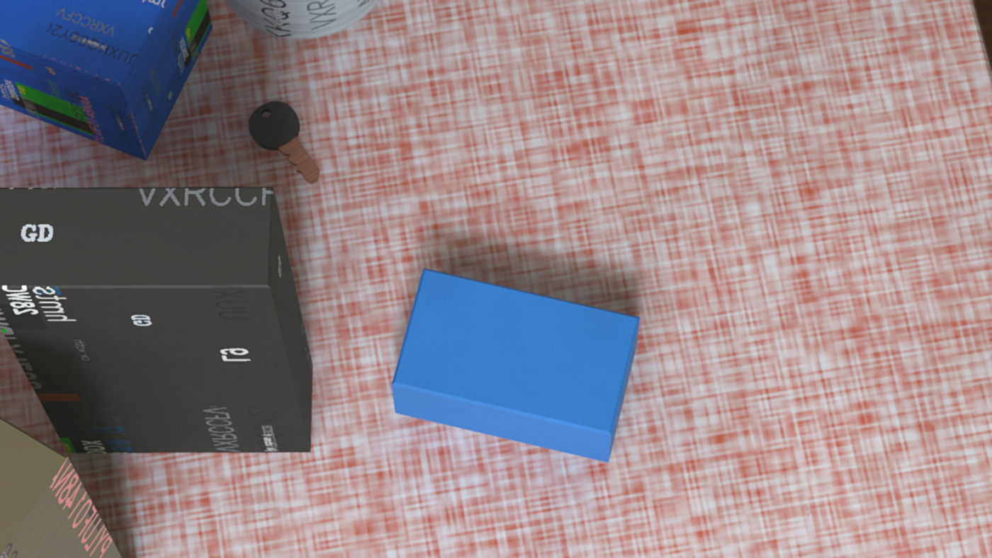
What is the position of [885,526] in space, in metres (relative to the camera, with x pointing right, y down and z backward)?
(0.151, 0.096, -1.039)

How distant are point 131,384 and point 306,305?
119 mm

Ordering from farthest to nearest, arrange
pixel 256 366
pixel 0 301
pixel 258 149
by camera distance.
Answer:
pixel 258 149
pixel 256 366
pixel 0 301

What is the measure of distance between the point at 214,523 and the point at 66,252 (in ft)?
0.629

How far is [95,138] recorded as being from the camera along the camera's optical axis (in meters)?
1.096

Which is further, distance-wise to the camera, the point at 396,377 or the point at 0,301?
the point at 396,377

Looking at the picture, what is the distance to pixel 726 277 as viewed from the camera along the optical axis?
1.077 metres

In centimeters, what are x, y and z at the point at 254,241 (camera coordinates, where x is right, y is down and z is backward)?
(-8.0, -1.3, -88.5)

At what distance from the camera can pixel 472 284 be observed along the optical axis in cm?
103.7

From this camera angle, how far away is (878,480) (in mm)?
1046

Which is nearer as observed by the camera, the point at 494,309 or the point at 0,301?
the point at 0,301

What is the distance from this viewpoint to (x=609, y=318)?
103.1 cm

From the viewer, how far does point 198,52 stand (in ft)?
3.641

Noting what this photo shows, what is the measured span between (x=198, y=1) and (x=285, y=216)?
0.307ft

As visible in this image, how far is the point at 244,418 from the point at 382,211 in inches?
4.79

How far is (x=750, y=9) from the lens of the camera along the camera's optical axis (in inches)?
44.05

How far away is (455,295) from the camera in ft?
3.396
